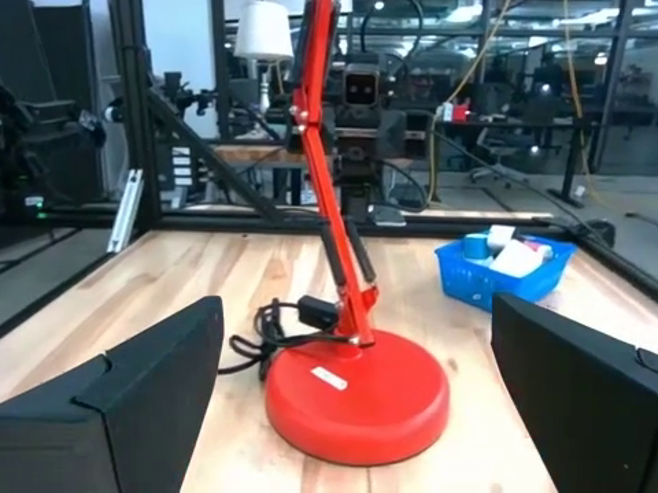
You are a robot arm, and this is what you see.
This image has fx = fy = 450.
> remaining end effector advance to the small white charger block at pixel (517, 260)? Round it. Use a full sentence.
The gripper's remaining advance to be level with the small white charger block at pixel (517, 260) is 36 centimetres.
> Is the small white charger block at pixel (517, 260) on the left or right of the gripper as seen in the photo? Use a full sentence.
For alignment with the small white charger block at pixel (517, 260), the direction of travel is right.
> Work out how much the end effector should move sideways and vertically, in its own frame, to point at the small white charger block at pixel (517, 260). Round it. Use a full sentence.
The alignment correction needed for the small white charger block at pixel (517, 260) in gripper coordinates is 20 centimetres to the right and 14 centimetres down.
